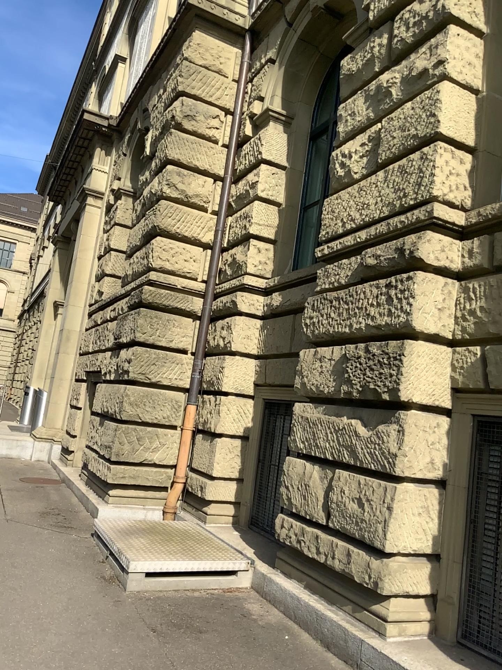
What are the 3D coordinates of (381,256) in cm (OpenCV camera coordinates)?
(107, -58, 453)

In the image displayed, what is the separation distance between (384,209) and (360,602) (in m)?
3.05

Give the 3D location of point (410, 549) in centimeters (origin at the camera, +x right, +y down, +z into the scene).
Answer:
(110, 152, 382)

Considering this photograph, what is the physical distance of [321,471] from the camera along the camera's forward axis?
4.61 metres

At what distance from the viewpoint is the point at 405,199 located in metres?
4.46

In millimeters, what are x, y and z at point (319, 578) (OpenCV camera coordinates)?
(547, 1988, 4426)

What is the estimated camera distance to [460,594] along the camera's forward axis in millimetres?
3869

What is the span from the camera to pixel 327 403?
473cm

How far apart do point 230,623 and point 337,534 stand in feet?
3.46

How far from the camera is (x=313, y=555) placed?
449 cm

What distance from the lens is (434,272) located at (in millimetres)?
4078

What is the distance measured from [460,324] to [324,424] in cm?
137

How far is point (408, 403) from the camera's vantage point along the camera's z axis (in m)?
3.97

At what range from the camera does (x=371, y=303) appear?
14.5 feet

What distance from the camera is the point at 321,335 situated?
4980 millimetres

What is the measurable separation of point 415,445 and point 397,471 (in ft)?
0.74
